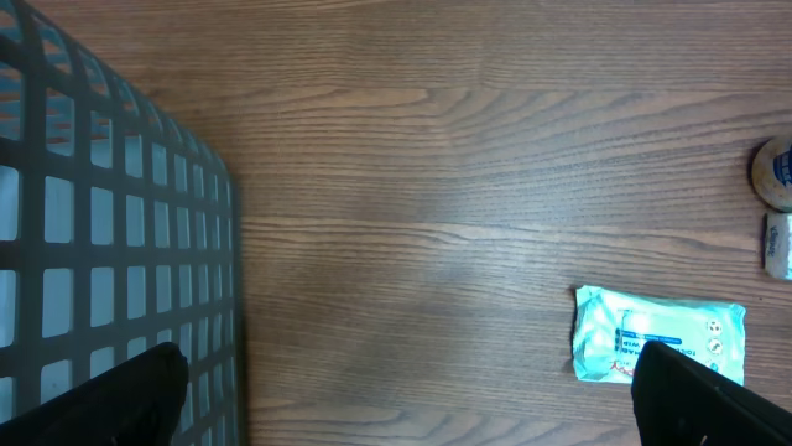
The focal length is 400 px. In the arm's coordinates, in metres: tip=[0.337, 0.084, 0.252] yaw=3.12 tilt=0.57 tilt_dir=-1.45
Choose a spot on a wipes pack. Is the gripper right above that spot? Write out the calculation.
Wipes pack: at (625, 320)
Spot straight below the gripper: (422, 294)
Error right in the image ≈ 0.159 m
Error up in the image ≈ -0.016 m
Image right, in the arm's axes = (cos(yaw), sin(yaw)) = (cos(3.12), sin(3.12)) = (-1.000, 0.022)
Image up, in the arm's axes = (-sin(yaw), cos(yaw)) = (-0.022, -1.000)
Move = error right * image right + error up * image up = 0.159 * (-1.000, 0.022) + (-0.016) * (-0.022, -1.000) = (-0.159, 0.019) m
New position = tip + move = (0.337, 0.084) + (-0.159, 0.019) = (0.178, 0.103) m
Length of the move = sqrt((-0.159)^2 + 0.019^2) = 0.160 m
Lined up (within 0.02 m)? 0.160 >= 0.02, so no
